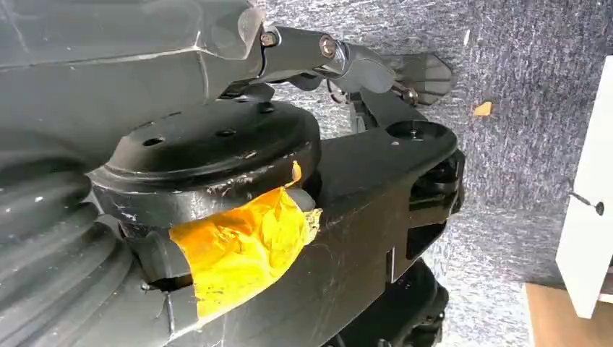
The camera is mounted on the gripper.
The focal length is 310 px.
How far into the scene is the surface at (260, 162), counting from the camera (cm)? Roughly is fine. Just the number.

13

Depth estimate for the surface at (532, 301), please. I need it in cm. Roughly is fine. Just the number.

70

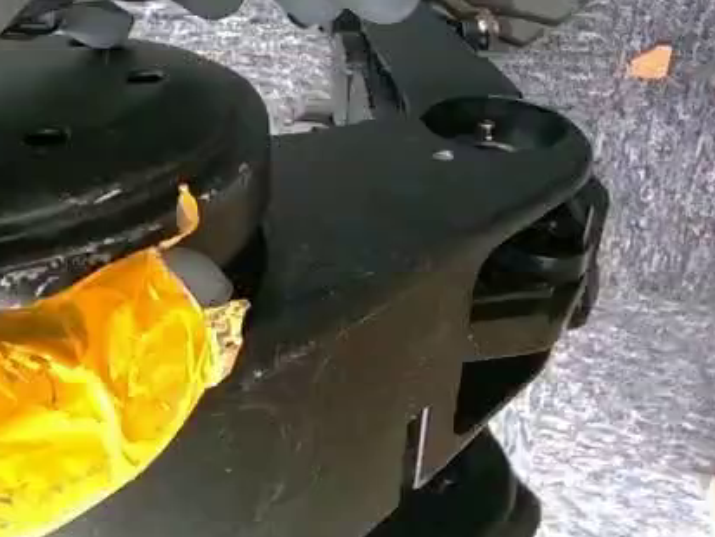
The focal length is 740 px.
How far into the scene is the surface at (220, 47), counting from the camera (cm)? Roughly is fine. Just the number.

73

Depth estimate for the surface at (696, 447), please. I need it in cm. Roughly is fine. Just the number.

83

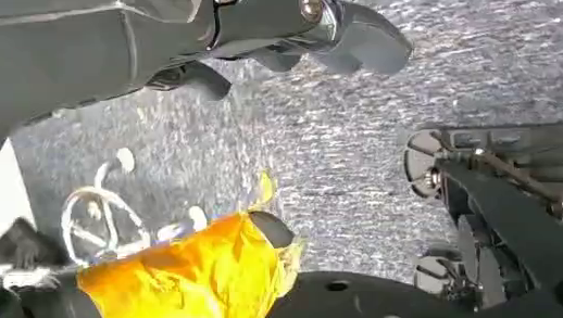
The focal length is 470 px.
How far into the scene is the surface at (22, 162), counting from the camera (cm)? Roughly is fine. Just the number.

122

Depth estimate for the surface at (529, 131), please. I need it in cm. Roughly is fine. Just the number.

58

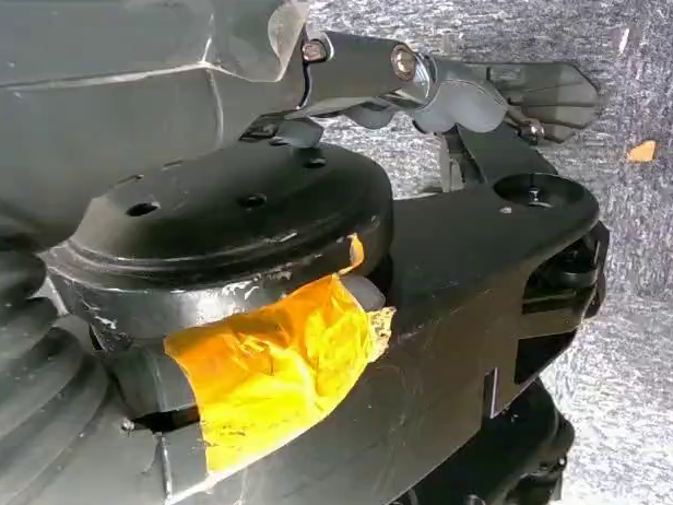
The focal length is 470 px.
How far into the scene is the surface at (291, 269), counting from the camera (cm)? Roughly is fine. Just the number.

13

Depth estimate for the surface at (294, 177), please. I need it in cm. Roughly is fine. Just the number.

16

